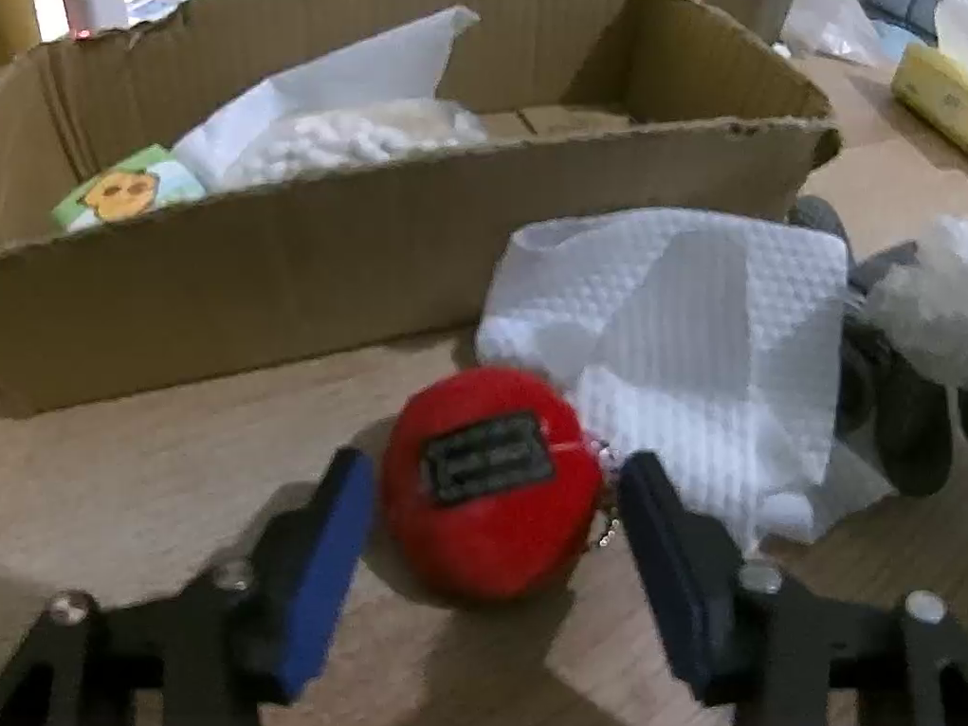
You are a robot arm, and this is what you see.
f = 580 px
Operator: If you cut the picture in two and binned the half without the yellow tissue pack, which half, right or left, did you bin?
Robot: Left
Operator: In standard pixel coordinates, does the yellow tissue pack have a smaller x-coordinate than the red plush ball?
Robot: No
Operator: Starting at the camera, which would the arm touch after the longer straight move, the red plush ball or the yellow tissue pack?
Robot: The yellow tissue pack
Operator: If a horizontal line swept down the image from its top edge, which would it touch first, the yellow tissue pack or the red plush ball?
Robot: The yellow tissue pack
